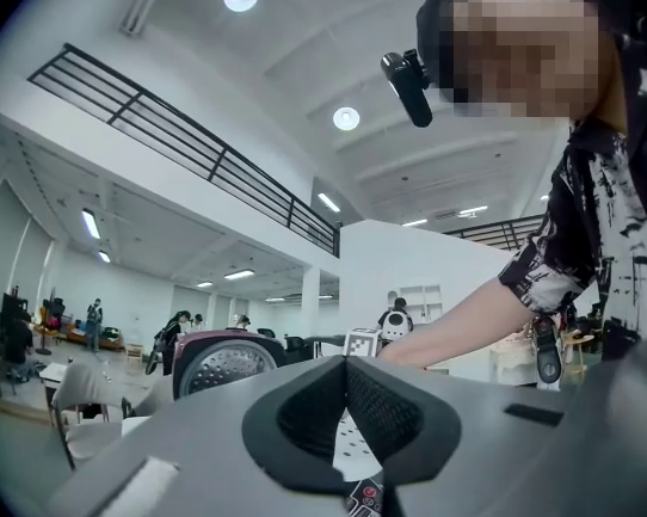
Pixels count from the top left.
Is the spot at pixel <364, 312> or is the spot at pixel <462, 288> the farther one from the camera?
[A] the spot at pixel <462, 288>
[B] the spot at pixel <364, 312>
[B] the spot at pixel <364, 312>

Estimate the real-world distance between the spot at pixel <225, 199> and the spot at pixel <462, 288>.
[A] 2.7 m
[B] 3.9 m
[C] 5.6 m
[B] 3.9 m

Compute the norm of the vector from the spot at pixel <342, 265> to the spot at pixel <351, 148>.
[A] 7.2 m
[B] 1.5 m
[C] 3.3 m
[C] 3.3 m

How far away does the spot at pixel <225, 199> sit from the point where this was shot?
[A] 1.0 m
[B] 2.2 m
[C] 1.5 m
[B] 2.2 m

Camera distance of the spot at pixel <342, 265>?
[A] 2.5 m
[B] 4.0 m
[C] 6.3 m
[B] 4.0 m

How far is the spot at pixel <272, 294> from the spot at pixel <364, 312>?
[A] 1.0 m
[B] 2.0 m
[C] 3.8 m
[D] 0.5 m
[C] 3.8 m

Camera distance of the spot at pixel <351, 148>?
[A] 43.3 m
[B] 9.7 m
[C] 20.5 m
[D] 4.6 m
[D] 4.6 m

